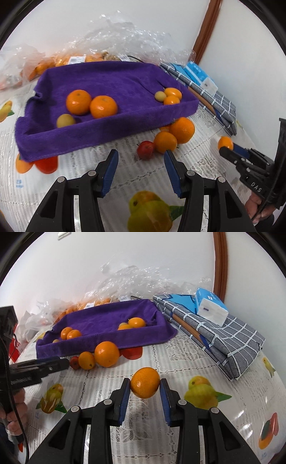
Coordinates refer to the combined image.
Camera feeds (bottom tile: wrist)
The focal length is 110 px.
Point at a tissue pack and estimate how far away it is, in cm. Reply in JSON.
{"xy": [208, 307], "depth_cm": 23.7}
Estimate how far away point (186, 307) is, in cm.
28.6
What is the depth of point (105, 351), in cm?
16.5
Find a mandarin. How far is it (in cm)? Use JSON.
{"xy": [144, 384], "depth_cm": 10.5}
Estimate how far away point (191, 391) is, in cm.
14.1
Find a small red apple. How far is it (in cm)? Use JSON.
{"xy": [74, 362], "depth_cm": 17.4}
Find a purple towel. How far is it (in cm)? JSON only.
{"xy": [89, 344], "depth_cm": 20.0}
